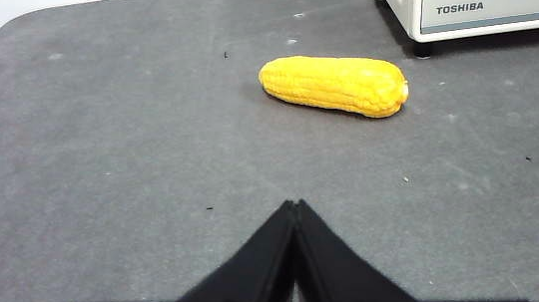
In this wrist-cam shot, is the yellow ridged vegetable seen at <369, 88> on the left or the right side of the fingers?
right
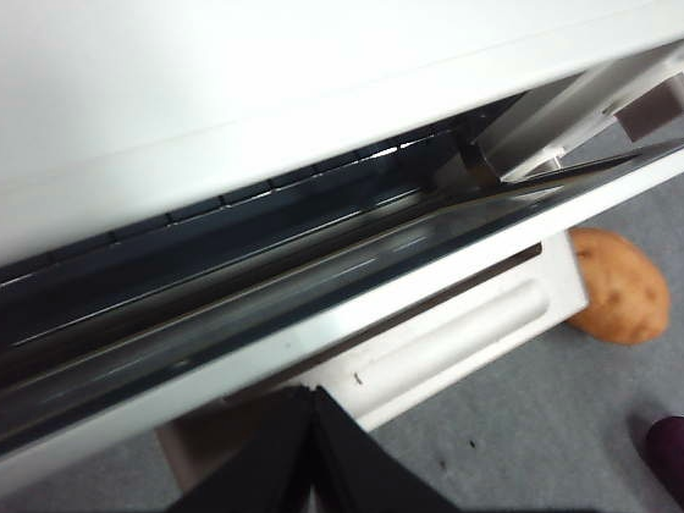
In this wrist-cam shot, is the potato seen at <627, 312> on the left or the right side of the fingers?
right
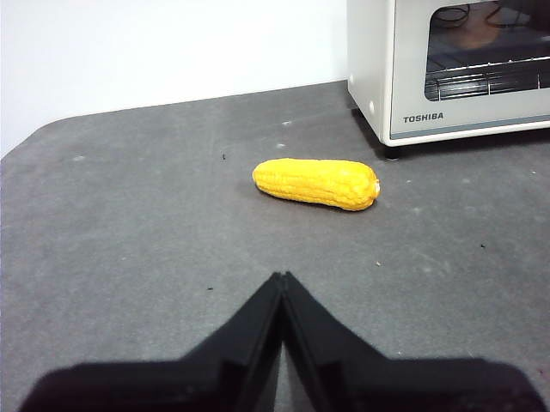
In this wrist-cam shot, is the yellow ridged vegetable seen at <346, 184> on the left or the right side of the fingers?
right
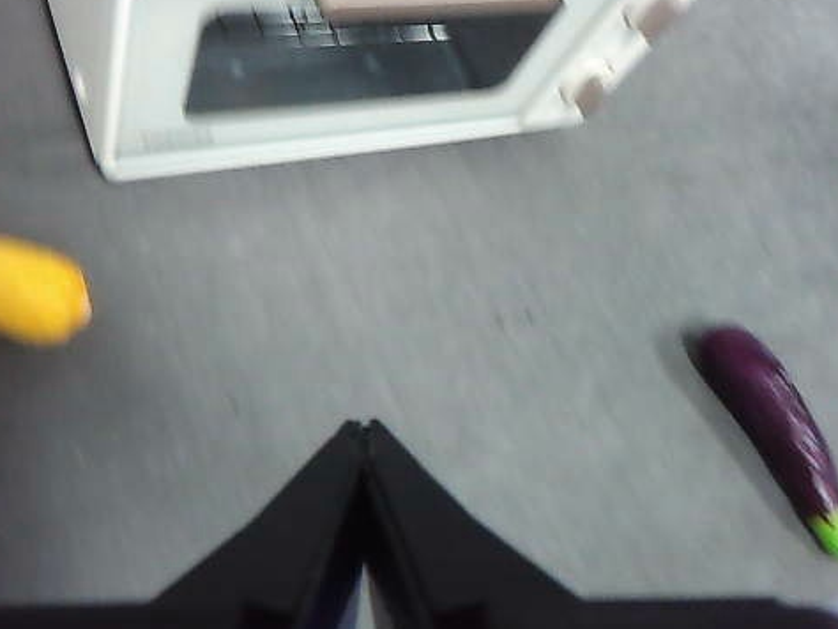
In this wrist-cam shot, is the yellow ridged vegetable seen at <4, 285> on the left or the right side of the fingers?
left
